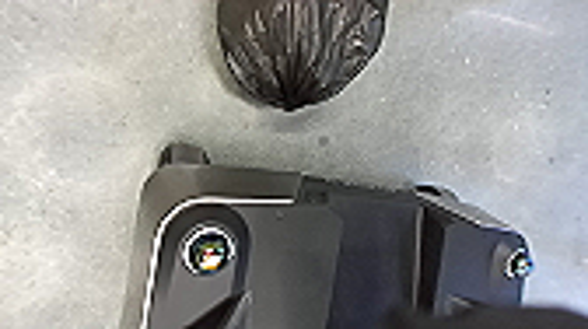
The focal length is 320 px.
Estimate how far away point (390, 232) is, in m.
0.51
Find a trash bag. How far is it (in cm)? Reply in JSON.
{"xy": [302, 43], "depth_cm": 43.9}
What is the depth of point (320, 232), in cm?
40.8
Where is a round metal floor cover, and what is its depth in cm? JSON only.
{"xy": [208, 246], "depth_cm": 33.6}
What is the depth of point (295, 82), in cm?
48.6
